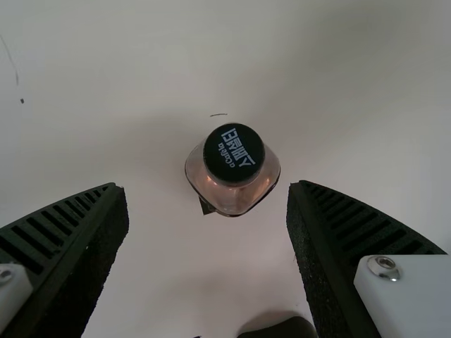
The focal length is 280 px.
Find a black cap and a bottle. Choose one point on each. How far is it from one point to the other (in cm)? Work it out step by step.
Black cap: pixel (234, 148), depth ≈ 17.5 cm
Bottle: pixel (232, 169), depth ≈ 17.2 cm
Difference in the image plane ≈ 1.3 cm
Depth difference = 17.5 − 17.2 = 0.3 cm
Straight-line distance = √(difference in the image plane² + depth difference²) = √(1.3² + 0.3²) = 1.3 cm
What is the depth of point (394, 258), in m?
0.069
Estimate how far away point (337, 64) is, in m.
0.371
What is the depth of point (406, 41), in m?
0.378
